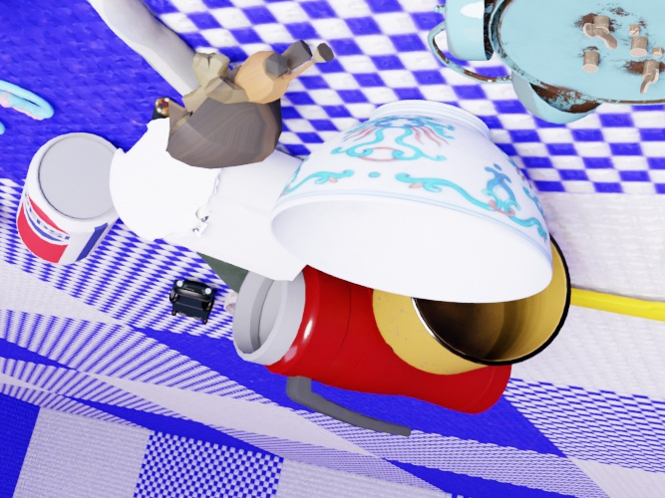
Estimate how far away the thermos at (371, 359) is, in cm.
67.1
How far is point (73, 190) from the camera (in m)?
0.631
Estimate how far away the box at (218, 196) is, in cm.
54.1
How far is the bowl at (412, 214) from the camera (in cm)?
48.1
